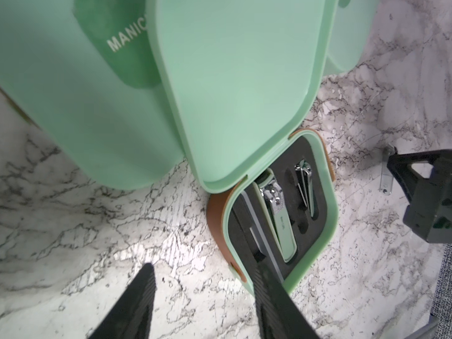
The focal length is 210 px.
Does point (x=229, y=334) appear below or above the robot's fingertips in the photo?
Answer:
below
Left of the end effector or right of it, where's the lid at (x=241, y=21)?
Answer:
right
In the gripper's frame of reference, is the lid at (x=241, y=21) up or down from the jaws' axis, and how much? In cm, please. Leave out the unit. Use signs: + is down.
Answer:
-9.4
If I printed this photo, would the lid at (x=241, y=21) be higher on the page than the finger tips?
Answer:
yes
